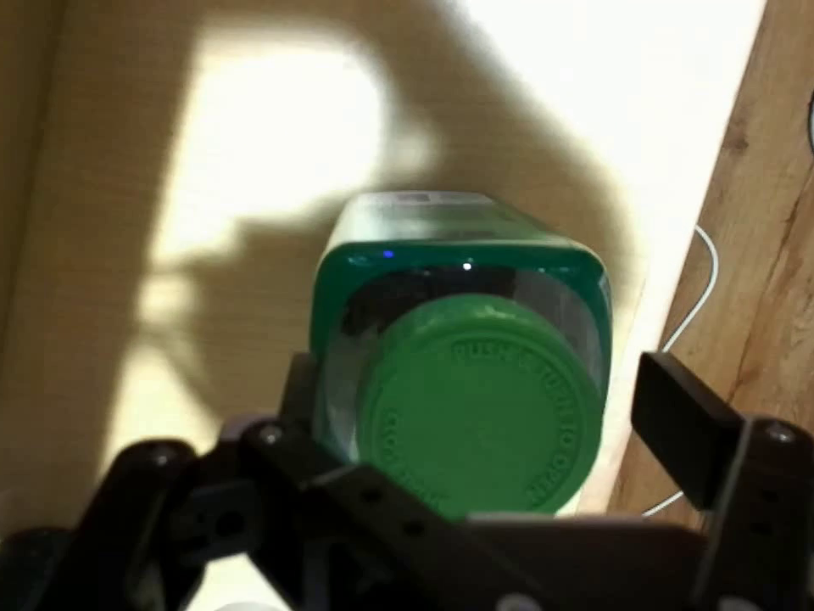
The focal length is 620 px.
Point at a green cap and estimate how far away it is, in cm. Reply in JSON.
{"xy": [478, 427], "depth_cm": 14.3}
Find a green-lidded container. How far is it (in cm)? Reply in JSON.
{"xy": [463, 311], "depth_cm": 14.0}
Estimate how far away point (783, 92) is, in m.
1.087
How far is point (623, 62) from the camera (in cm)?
30.4
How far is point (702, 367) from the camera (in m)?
1.227
